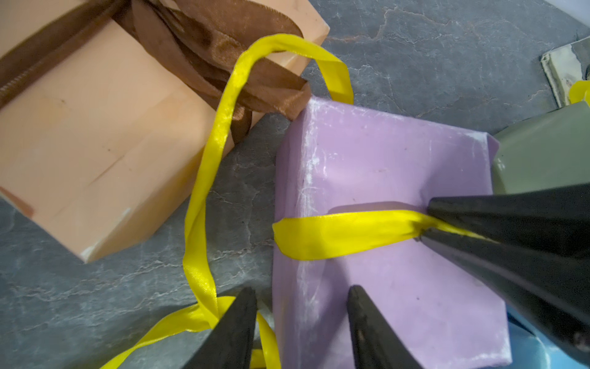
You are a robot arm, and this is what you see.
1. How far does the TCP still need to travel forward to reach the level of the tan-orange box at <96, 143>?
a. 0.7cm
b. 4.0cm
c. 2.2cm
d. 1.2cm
c
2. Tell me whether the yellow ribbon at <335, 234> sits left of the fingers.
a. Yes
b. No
b
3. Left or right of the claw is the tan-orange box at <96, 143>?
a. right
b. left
b
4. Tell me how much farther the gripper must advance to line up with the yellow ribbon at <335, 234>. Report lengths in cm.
0.9cm
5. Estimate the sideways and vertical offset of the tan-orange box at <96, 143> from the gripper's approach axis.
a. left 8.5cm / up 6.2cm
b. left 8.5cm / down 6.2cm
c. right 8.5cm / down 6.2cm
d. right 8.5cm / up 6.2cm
a
